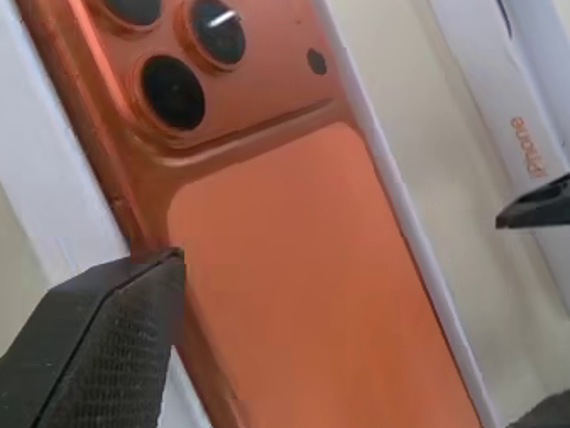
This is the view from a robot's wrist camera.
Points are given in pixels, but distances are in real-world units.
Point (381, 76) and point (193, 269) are 15.9 centimetres apart.
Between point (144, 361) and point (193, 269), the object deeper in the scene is point (193, 269).
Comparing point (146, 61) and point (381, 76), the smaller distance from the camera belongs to point (146, 61).
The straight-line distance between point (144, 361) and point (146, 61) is 5.9 centimetres.
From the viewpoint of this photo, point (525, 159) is 33.1 centimetres away.
